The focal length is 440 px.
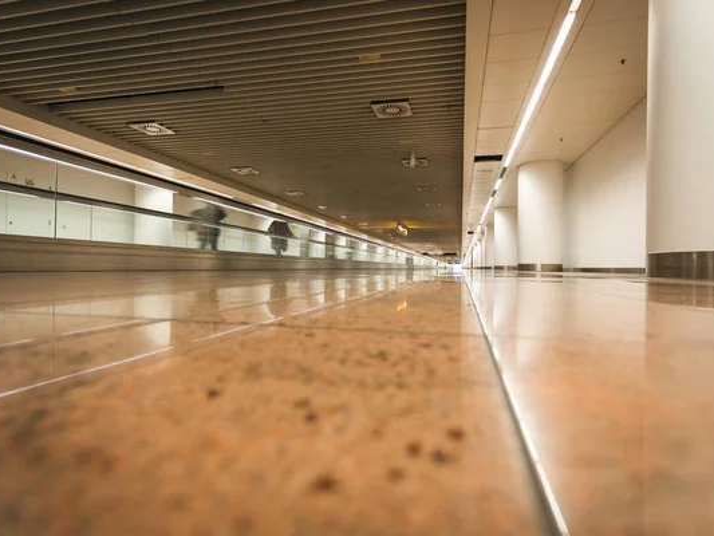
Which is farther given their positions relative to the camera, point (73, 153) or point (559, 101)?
point (73, 153)

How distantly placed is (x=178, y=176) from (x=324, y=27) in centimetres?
922

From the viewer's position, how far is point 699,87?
323 cm

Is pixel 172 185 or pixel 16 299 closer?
pixel 16 299

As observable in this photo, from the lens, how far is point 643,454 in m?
0.32

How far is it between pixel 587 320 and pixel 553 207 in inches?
516

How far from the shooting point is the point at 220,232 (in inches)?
486

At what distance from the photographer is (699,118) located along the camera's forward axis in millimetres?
3224

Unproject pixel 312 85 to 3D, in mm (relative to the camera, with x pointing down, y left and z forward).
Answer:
(-3256, 785, 7819)

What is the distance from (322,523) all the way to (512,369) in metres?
0.43

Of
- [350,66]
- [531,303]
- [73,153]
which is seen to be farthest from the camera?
[73,153]

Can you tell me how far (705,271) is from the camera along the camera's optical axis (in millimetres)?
3293

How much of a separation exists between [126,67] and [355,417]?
8.74m

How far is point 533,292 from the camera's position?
2.81m

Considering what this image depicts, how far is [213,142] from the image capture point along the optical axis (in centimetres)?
1123

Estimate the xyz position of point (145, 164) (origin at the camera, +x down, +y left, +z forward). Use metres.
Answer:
(-2.92, 5.95, 12.44)

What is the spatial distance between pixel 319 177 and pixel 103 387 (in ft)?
48.0

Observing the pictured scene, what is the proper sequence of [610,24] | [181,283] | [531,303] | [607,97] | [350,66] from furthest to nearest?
[607,97], [350,66], [610,24], [181,283], [531,303]

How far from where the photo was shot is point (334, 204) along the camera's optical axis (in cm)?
1993

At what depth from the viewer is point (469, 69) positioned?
6799 mm

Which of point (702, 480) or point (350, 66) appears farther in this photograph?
point (350, 66)

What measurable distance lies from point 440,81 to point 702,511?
27.0 feet

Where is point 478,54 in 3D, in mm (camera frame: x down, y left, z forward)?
(-3123, -1783, 6377)
